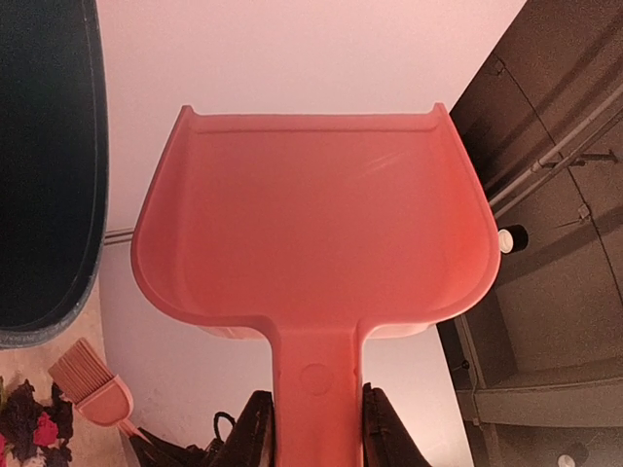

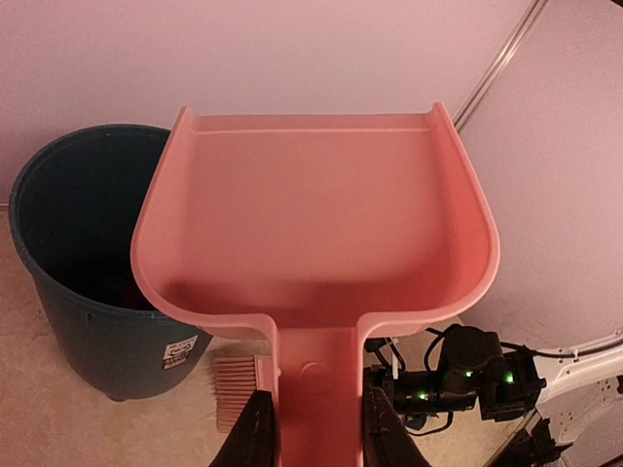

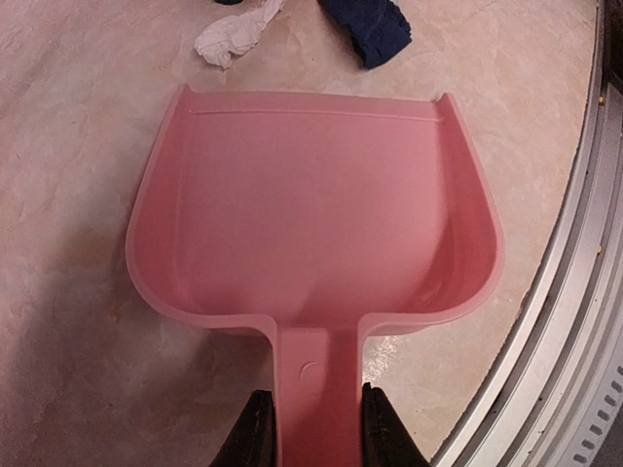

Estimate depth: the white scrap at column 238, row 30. 0.16 m.
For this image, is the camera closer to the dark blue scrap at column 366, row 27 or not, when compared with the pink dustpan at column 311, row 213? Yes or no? No.
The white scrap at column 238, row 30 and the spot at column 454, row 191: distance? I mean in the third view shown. 0.14 m.
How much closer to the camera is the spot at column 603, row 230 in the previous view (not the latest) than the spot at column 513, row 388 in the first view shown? 1.91 m.
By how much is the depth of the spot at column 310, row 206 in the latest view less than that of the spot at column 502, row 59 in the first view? 2.41 m.
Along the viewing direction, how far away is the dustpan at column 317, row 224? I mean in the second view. 0.15 m.
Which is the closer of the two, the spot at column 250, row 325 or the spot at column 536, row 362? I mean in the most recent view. The spot at column 250, row 325.
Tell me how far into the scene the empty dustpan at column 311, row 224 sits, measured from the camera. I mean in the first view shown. 0.15 m.
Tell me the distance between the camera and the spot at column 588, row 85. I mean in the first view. 1.81 m.
